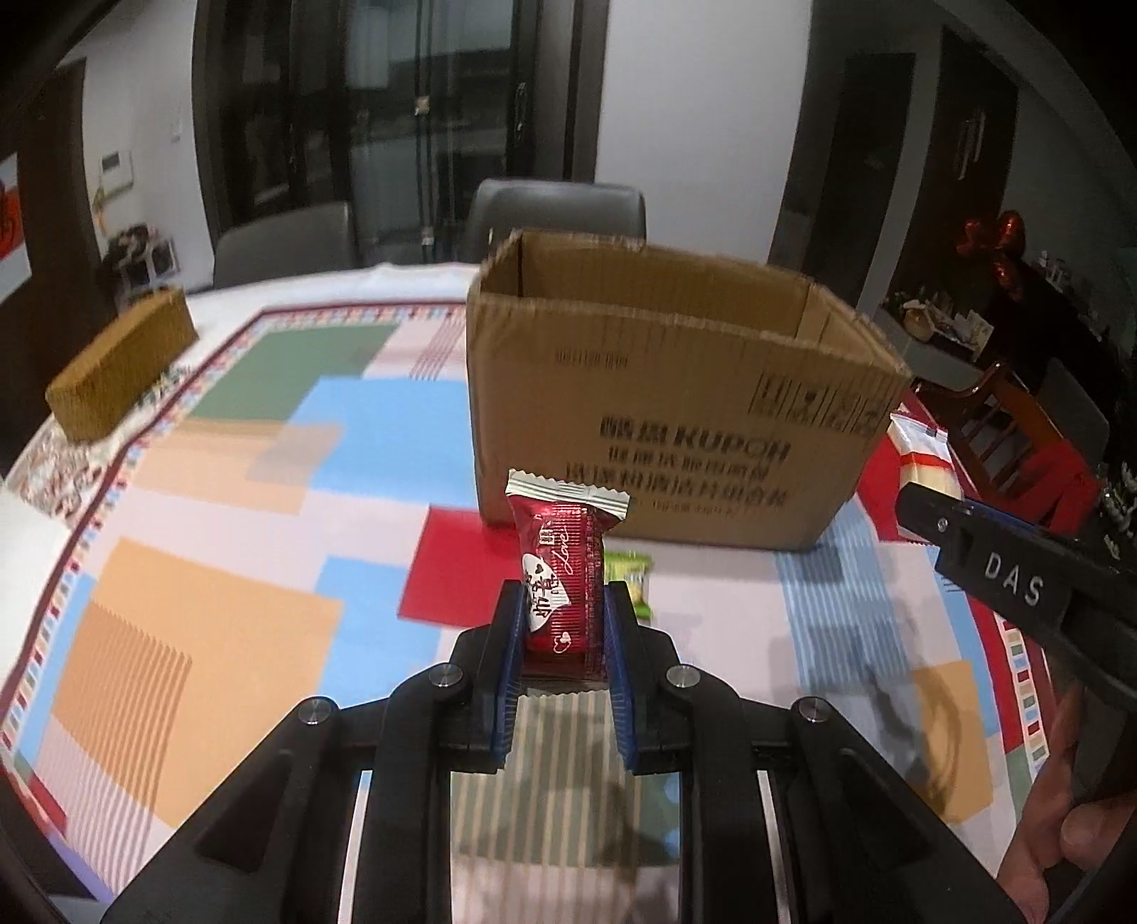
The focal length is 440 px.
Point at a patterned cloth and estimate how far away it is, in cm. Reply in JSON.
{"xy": [254, 540], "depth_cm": 25.9}
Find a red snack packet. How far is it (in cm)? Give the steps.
Location: (562, 521)
Endpoints: (539, 672), (569, 483)
Apparent size = √((569 − 539)² + (672 − 483)²) = 191 px
True size ≈ 5.1 cm
Distance = focal length × true size / apparent size = 440 × 5.1 / 191 = 11.7 cm
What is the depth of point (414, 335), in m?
0.462
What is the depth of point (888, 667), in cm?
21.5
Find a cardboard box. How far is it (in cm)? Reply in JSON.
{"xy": [720, 389], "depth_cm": 19.1}
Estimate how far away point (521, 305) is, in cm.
17.4
